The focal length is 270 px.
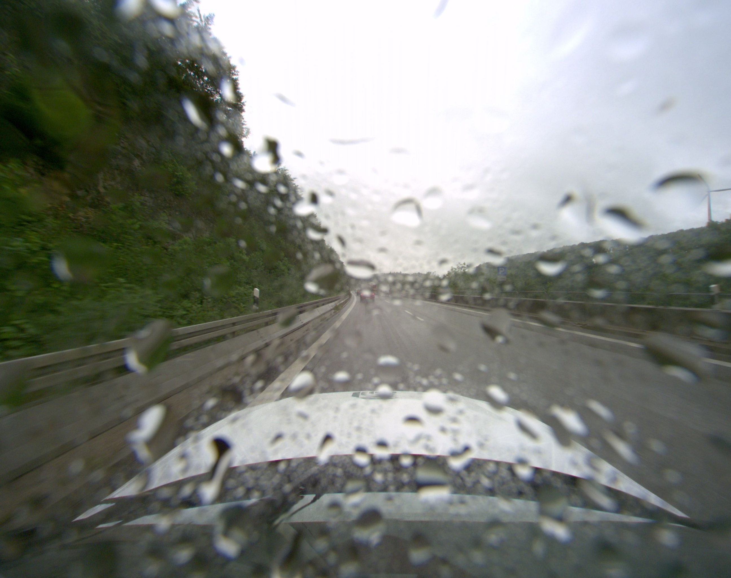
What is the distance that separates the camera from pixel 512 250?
684 inches

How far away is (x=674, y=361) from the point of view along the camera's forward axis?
17.5 feet

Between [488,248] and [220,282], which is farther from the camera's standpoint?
[488,248]

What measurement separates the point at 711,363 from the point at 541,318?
22.9 feet

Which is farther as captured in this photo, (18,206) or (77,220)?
(77,220)

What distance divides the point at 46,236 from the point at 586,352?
39.7ft

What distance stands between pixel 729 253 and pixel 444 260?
1920 cm

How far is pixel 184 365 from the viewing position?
4223 millimetres

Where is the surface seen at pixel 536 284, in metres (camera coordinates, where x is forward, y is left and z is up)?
(26.23, -15.91, 0.29)

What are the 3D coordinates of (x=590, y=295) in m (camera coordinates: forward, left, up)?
(10.43, -8.40, -0.31)

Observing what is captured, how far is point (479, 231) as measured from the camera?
17.9m

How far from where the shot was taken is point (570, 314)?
11231 millimetres

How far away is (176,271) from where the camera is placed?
8.79m

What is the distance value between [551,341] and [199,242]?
600 inches

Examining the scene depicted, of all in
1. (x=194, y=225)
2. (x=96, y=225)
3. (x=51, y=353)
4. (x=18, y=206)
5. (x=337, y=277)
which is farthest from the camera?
(x=337, y=277)

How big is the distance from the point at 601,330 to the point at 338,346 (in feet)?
27.7

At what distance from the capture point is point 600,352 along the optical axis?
20.3 feet

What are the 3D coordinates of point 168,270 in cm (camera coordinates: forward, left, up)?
(828, 611, 52)

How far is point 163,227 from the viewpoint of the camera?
11.3m

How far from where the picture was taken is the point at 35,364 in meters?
3.76

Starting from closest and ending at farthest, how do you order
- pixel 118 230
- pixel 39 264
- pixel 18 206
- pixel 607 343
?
pixel 39 264, pixel 18 206, pixel 607 343, pixel 118 230

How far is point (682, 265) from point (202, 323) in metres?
22.0

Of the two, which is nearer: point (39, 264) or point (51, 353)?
point (51, 353)
